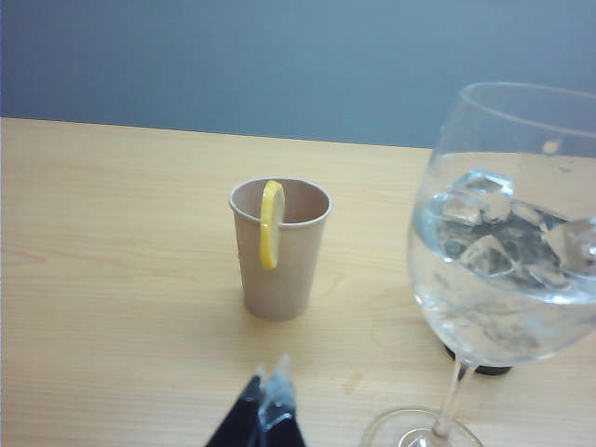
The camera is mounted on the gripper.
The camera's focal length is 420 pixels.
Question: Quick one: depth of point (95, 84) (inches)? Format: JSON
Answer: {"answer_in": 26}

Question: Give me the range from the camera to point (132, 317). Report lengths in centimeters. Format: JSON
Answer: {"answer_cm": 32}

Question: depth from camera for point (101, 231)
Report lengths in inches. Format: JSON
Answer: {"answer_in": 16}

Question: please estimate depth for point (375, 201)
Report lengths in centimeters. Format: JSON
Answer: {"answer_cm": 52}

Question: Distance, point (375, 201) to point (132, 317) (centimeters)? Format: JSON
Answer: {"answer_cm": 31}

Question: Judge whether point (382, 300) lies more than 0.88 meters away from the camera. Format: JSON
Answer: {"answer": false}

